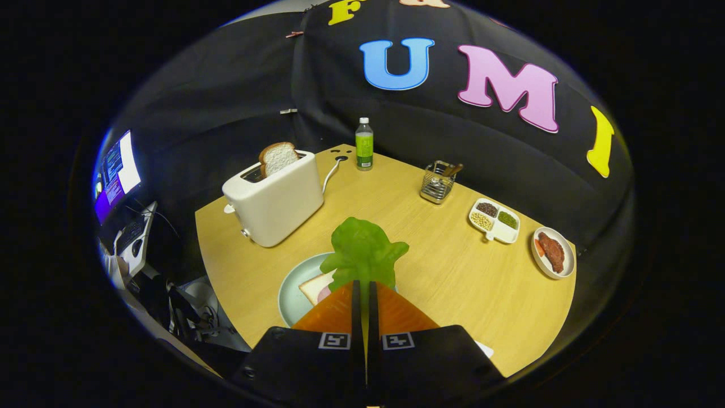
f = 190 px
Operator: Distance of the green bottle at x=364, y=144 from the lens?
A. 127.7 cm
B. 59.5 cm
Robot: B
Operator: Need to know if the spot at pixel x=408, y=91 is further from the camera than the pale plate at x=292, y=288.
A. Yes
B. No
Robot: A
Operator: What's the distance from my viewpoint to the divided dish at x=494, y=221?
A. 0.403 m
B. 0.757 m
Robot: A
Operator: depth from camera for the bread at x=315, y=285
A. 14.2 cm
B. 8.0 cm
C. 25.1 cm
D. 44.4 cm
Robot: C
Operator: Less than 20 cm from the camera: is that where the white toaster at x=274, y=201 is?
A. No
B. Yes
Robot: A
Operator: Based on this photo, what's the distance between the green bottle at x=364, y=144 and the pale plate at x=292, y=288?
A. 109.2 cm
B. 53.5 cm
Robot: B
